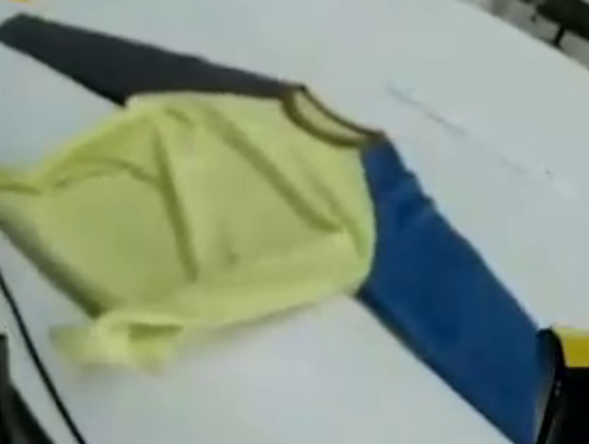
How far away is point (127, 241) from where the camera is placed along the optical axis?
363 millimetres

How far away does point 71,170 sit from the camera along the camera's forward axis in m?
0.386

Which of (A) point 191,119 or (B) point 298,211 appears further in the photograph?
(A) point 191,119

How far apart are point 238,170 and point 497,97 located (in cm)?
47.9

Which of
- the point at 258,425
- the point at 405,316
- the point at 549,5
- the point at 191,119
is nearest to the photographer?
the point at 258,425

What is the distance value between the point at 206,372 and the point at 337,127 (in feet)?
1.068

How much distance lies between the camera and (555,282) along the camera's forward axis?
1.407 feet

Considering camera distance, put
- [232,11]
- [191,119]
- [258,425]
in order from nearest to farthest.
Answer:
[258,425] → [191,119] → [232,11]

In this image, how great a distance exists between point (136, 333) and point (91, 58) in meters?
0.406

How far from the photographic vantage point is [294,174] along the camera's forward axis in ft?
1.479

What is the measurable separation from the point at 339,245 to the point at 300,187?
0.255 ft

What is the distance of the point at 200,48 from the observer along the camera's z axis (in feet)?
1.947

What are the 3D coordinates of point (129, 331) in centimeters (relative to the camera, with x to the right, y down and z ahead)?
(-10.8, 7.7, 28.6)

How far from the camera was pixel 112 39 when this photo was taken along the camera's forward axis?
0.569 meters

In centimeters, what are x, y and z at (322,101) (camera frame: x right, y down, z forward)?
(3.6, -15.2, 56.3)

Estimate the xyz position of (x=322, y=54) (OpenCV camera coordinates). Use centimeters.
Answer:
(4.4, -25.0, 65.0)

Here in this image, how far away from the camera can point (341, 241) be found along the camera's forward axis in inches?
15.70

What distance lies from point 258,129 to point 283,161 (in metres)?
0.053

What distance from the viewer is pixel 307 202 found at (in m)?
0.429

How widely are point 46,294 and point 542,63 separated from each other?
991mm

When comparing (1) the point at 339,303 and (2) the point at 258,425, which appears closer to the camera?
(2) the point at 258,425

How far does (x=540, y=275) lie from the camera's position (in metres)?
0.431

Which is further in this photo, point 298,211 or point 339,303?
point 298,211
